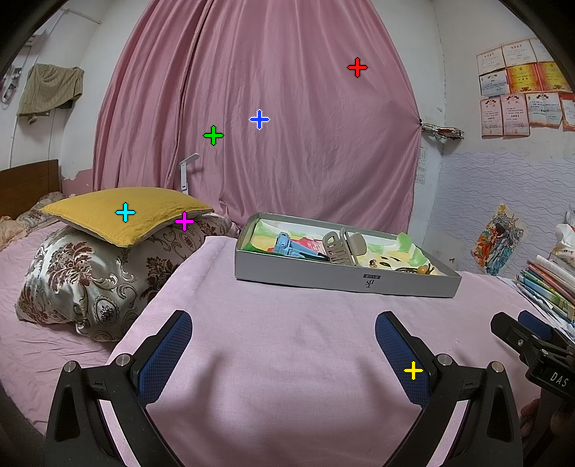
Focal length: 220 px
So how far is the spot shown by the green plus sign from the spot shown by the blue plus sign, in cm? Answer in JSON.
{"answer_cm": 31}

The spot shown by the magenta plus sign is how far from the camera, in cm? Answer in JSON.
{"answer_cm": 77}

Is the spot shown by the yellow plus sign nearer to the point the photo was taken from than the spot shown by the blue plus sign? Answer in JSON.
{"answer": true}

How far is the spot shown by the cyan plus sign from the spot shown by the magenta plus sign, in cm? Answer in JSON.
{"answer_cm": 34}

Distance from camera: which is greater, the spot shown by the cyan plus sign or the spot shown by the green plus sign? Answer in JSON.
{"answer": "spot shown by the green plus sign"}

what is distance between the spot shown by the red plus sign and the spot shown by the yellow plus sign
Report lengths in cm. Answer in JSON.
{"answer_cm": 160}

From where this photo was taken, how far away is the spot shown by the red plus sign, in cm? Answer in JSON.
{"answer_cm": 101}

